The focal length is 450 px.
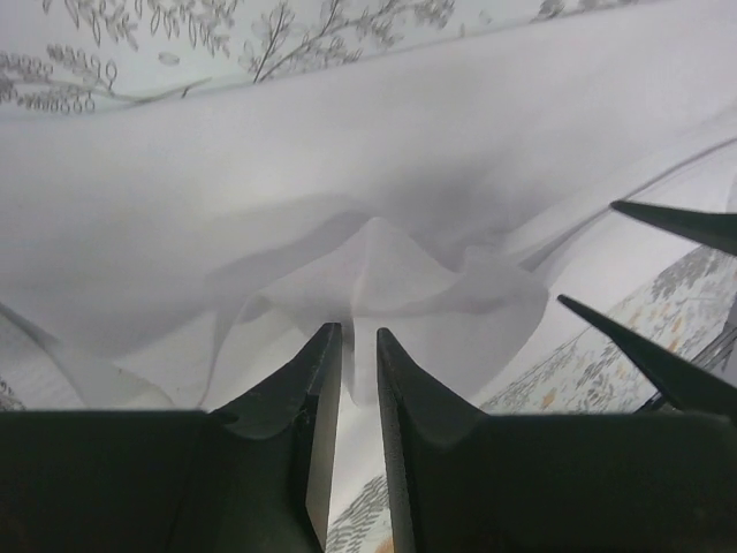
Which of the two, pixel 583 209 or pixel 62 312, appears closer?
pixel 62 312

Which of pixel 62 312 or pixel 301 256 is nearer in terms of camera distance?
pixel 62 312

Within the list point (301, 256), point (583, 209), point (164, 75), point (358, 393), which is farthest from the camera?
point (583, 209)

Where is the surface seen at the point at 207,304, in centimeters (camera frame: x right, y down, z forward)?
(-5.9, 0.9, 17.6)

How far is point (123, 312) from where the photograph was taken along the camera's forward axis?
0.522ft

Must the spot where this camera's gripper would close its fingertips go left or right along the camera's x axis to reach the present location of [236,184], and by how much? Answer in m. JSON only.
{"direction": "left", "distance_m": 0.044}

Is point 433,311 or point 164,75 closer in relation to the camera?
point 164,75

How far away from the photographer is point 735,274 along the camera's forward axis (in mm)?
599

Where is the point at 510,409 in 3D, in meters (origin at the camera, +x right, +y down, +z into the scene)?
(0.121, 0.103, 0.360)

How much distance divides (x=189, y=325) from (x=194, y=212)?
0.045 meters

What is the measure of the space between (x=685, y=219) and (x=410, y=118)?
120 mm

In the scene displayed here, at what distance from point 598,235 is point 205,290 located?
11.56 inches

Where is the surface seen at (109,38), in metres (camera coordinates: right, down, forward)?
(-0.072, -0.070, 0.128)

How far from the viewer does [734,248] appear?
0.170 meters

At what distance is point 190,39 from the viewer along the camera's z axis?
5.51 inches

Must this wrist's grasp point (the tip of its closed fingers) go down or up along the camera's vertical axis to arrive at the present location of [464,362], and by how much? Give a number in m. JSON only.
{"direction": "down", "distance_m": 0.030}

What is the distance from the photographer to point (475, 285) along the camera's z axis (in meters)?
0.256

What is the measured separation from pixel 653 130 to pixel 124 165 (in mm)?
356

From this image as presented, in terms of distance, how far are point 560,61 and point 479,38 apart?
66mm

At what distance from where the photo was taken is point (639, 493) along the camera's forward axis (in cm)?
3.0

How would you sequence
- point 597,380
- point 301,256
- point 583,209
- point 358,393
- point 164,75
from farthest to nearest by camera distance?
point 597,380
point 583,209
point 358,393
point 301,256
point 164,75

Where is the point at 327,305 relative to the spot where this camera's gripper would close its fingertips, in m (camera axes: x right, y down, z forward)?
(-0.014, -0.006, 0.063)

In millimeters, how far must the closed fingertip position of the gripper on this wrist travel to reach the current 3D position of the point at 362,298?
72

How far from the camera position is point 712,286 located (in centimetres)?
56.3

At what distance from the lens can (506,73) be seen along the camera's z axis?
8.79 inches

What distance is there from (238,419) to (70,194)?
10.6 cm

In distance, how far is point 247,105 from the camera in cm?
15.8
